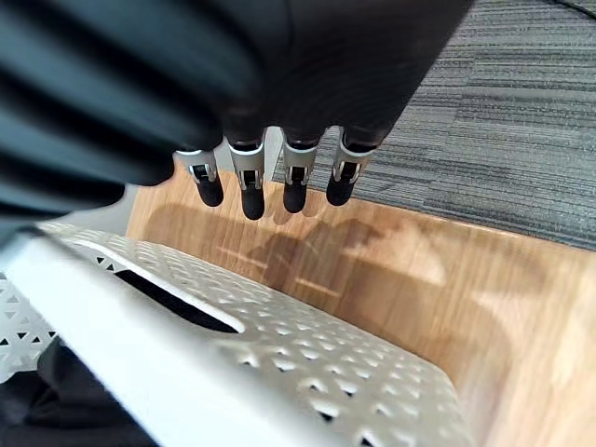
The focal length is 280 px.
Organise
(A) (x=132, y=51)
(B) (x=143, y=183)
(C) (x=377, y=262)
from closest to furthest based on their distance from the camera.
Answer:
(A) (x=132, y=51)
(B) (x=143, y=183)
(C) (x=377, y=262)

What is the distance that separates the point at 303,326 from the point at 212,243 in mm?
171

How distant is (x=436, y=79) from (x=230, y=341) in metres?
1.03

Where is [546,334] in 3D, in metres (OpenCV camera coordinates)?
(0.147, 0.057, 0.161)

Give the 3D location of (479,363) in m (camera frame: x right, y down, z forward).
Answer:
(0.117, 0.080, 0.175)

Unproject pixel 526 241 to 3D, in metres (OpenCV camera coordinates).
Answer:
(0.146, 0.004, 0.173)

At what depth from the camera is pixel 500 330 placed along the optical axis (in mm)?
173

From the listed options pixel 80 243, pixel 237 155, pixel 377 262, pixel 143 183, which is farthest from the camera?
pixel 377 262

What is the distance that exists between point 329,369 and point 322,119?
94 millimetres

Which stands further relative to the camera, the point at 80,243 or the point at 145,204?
the point at 145,204

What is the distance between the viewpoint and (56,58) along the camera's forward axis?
0.05 metres

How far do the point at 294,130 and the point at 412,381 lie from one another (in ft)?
0.42

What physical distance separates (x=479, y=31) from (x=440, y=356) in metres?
1.04

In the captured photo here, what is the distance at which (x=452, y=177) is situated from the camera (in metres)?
0.79

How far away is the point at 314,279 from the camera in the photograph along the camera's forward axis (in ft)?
0.78

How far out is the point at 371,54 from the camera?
63mm

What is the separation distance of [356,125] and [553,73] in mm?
996

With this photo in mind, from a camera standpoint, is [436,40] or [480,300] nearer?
[436,40]

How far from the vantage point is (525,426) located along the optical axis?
0.521ft

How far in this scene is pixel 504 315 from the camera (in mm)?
173

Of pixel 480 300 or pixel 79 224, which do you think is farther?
pixel 79 224

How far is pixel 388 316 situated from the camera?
20.6 cm

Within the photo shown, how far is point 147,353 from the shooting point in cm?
7.3
